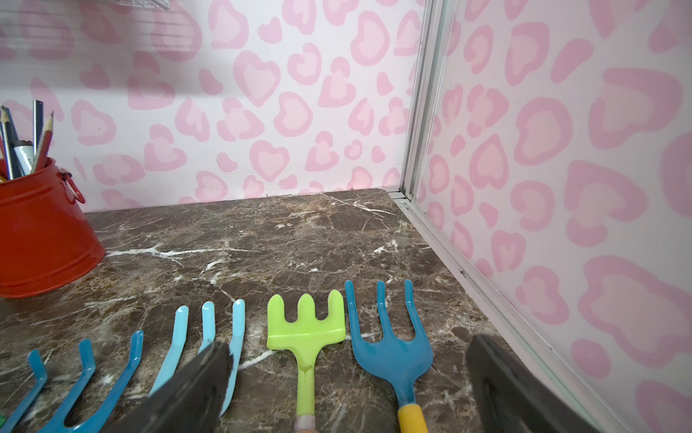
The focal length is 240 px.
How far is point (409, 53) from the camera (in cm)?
44.0
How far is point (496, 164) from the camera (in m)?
0.345
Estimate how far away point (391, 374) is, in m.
0.195
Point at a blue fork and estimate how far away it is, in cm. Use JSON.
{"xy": [395, 359], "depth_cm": 20.7}
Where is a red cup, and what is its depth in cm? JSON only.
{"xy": [58, 226], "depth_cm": 26.4}
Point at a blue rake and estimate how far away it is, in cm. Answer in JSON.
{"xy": [119, 388], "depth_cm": 18.6}
